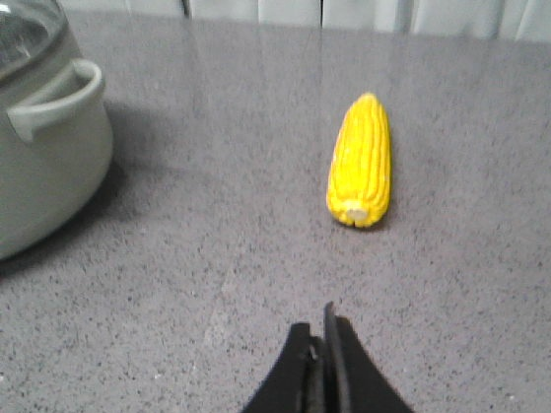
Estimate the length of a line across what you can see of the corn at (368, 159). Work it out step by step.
True size ≈ 5.0 cm
Edges: (333, 156), (391, 162)
Size in pixels = √((391 − 333)² + (162 − 156)²) = 58 px
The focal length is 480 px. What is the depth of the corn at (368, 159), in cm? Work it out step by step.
Distance from the camera = focal length × true size / size in pixels = 480 × 5.0 / 58 = 41.4 cm
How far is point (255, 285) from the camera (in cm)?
36.2
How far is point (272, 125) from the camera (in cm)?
51.2
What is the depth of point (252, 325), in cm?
33.7
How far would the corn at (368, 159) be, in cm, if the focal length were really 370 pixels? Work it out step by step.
Distance from the camera = focal length × true size / size in pixels = 370 × 5.0 / 58 = 31.9 cm
